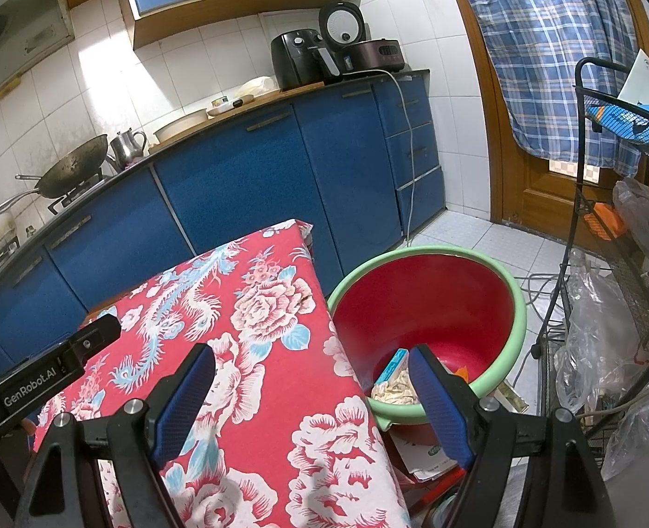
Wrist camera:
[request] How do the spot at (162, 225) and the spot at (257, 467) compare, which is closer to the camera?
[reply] I'd say the spot at (257, 467).
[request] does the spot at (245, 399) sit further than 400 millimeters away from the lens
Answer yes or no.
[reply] no
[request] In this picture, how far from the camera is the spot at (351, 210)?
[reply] Maybe 1090 millimeters.
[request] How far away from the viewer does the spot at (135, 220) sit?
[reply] About 638 millimeters.
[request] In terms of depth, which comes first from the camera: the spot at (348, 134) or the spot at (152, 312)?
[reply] I'd say the spot at (152, 312).
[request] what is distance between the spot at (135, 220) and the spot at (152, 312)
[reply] Just about 353 millimeters.
